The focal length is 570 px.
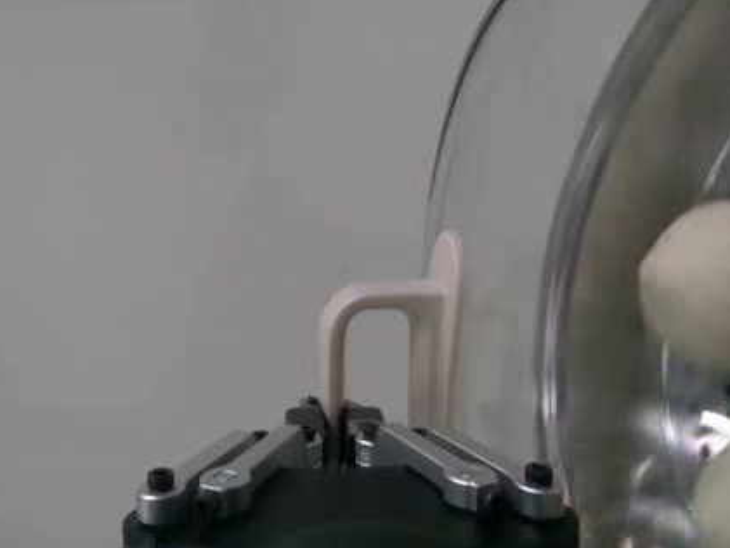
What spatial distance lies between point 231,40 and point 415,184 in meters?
0.208

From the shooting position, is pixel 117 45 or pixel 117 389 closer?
pixel 117 45

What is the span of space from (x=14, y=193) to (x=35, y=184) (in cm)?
2.3

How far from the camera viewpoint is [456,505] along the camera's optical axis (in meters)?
0.158

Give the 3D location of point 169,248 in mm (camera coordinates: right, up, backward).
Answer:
(-186, 24, -524)

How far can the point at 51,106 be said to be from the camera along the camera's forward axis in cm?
49.6

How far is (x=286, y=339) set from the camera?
546mm

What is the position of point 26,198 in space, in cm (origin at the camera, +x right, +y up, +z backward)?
(-32.2, 7.2, -50.9)

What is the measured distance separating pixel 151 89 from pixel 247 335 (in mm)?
243

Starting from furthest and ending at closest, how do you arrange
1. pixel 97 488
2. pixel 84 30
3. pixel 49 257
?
pixel 97 488
pixel 49 257
pixel 84 30

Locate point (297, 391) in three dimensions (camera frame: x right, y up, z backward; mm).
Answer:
(-68, -115, -555)

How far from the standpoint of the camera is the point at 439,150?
1.765 ft

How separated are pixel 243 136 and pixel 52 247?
0.214 metres

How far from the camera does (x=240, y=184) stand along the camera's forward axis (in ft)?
1.702

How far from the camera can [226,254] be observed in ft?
1.736

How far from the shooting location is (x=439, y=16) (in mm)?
508

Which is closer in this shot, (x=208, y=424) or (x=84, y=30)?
(x=84, y=30)

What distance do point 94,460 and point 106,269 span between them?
0.200m

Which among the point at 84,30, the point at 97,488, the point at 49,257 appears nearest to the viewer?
the point at 84,30

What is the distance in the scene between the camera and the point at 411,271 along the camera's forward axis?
54.3 cm

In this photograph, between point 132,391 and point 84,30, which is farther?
point 132,391

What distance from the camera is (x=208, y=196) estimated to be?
1.699 feet

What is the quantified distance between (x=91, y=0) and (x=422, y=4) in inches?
11.53
